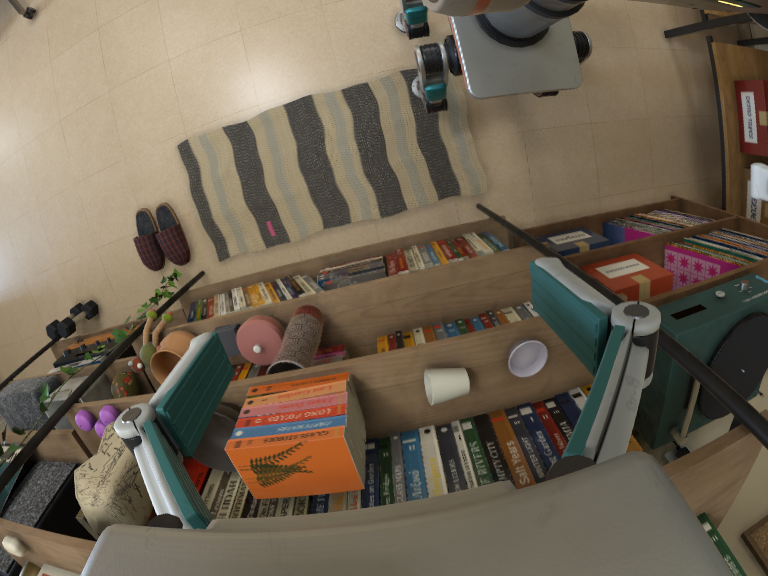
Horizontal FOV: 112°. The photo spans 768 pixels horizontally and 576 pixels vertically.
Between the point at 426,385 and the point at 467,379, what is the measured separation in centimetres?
7.6

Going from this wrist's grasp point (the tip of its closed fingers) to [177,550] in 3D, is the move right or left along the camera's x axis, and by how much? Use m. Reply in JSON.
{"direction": "left", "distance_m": 0.027}

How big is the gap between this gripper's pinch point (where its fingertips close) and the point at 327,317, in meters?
0.829

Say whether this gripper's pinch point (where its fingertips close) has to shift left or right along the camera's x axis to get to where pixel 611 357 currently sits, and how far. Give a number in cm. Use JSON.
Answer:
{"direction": "right", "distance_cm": 6.5}

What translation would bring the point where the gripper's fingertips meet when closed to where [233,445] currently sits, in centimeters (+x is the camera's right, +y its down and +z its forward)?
(-21.1, 21.1, 33.0)

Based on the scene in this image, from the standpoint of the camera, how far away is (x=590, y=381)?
66.4cm

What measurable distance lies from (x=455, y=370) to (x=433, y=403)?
0.209 feet

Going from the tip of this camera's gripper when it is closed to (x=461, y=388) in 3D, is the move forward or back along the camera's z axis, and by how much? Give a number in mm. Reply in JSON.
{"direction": "forward", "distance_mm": 425}

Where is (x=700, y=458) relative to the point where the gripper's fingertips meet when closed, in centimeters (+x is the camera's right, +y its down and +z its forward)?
(32.3, 15.7, 10.5)

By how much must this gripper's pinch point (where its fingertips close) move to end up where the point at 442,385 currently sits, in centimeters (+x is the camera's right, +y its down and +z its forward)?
(9.5, 13.6, 41.9)

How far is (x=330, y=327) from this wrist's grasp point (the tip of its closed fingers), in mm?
841

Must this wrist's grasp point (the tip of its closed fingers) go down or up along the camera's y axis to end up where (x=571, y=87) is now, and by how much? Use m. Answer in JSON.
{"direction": "up", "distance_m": 0.500}

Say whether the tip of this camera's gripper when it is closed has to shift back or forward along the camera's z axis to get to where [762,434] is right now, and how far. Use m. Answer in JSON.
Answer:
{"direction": "forward", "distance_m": 0.077}

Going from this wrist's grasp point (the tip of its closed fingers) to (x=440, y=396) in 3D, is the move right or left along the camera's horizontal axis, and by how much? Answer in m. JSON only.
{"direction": "right", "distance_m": 0.093}

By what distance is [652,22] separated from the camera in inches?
45.13

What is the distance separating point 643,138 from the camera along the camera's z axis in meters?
1.345

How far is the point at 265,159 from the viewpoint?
4.435 ft

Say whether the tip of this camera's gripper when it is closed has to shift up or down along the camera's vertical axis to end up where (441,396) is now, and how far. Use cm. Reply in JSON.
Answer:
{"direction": "down", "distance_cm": 15.5}

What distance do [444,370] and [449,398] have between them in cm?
4.6

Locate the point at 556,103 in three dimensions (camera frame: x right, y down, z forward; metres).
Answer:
(0.669, -0.715, 1.302)
